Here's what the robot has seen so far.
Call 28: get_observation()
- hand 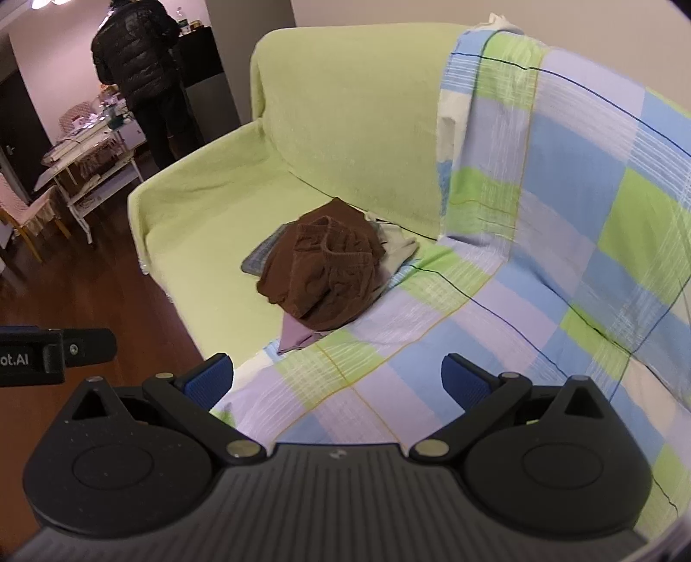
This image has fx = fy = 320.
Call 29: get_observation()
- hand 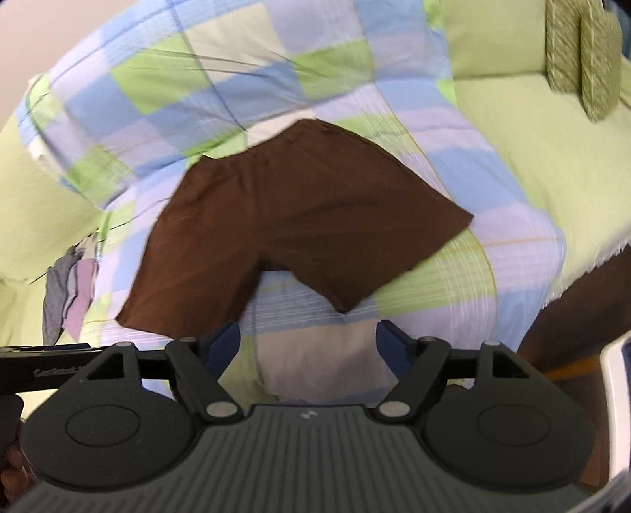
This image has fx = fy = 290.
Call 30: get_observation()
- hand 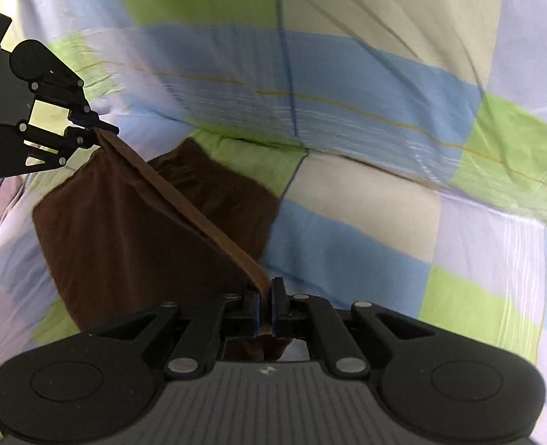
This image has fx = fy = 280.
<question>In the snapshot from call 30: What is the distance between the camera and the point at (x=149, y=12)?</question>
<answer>21.2 centimetres</answer>
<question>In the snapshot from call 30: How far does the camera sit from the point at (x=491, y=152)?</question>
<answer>21.1 centimetres</answer>
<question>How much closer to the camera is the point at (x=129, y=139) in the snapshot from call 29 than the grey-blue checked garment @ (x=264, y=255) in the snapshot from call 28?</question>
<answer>19.1 centimetres</answer>
